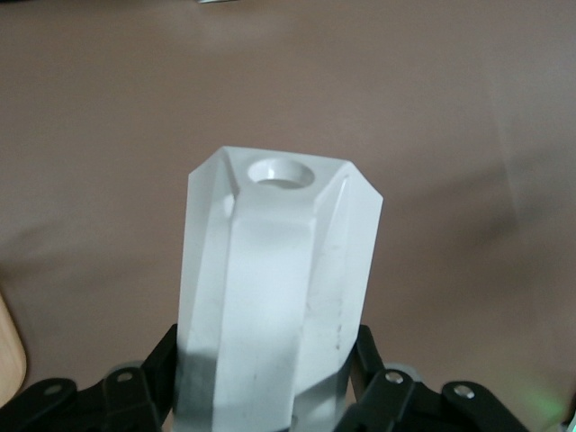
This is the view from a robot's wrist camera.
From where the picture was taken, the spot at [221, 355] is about 102mm away.
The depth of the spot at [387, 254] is 613mm.
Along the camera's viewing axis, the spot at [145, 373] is 116mm out.
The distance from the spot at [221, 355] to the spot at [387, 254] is 546mm.
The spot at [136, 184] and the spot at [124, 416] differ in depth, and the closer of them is the spot at [124, 416].
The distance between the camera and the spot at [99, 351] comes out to 503mm.
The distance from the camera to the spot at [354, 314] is 130mm.
